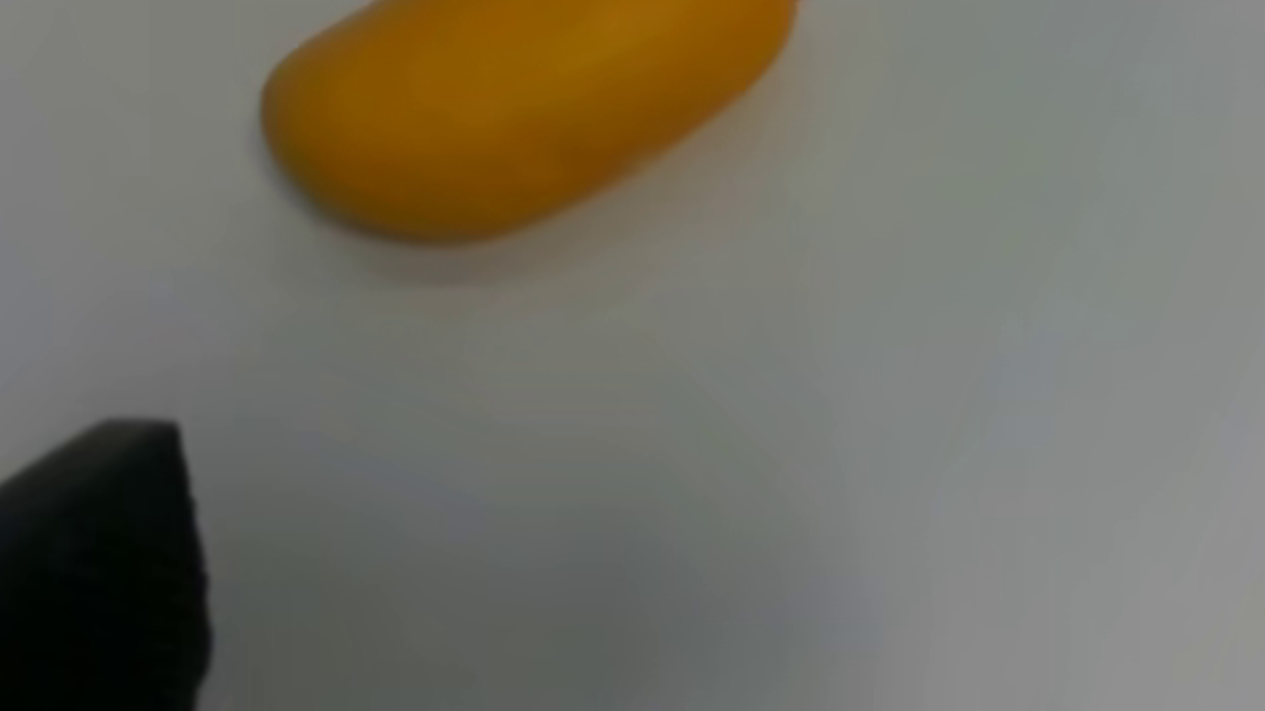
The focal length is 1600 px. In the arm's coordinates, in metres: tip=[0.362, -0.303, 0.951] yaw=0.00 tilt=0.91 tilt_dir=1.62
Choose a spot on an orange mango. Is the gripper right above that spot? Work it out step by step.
Orange mango: at (533, 54)
Spot straight below the gripper: below the image
Gap right in the image ≈ -0.076 m
Gap up in the image ≈ 0.152 m
Image right, in the arm's axes = (cos(yaw), sin(yaw)) = (cos(0.00), sin(0.00)) = (1.000, 0.000)
Image up, in the arm's axes = (-sin(yaw), cos(yaw)) = (0.000, 1.000)
Move = gap right × image right + gap up × image up = -0.076 × (1.000, 0.000) + 0.152 × (0.000, 1.000) = (-0.076, 0.152) m
New position = tip + move = (0.362, -0.303) + (-0.076, 0.152) = (0.286, -0.151) m
Length of the move = √((-0.076)² + 0.152²) = 0.170 m
Lined up (within 0.02 m)? 0.170 ≥ 0.02, so no
